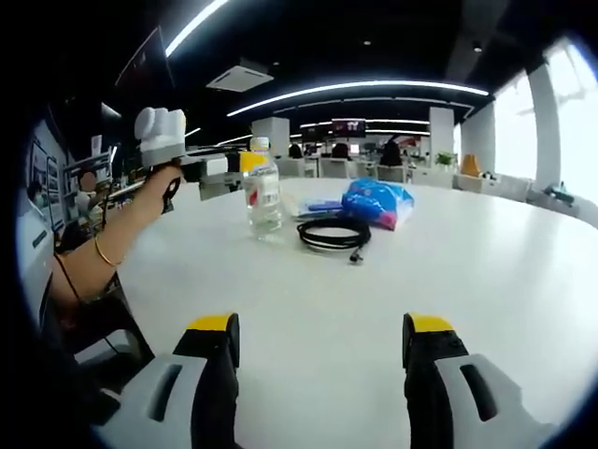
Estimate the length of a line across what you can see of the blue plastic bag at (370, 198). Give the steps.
Actual size ≈ 14.8 cm
Edge pixels: (347, 190), (409, 213)
Size in pixels = √((409 - 347)² + (213 - 190)²) = 66 px
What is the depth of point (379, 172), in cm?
287.9
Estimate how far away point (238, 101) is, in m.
4.495
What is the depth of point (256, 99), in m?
4.404
